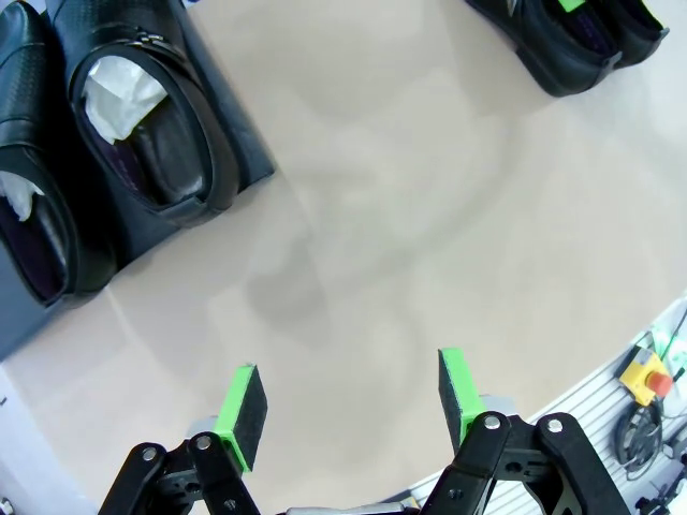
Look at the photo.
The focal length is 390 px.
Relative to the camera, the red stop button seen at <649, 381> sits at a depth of 0.49 m.
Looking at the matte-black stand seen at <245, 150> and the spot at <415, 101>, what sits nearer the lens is the matte-black stand seen at <245, 150>.
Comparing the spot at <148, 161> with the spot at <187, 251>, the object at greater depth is the spot at <187, 251>.
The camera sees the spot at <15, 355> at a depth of 0.36 m.
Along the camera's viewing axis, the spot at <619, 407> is 0.57 m out.
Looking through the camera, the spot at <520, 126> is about 0.37 m away.
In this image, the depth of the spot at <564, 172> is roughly 0.38 m.
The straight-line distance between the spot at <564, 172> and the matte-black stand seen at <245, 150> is 0.33 m.
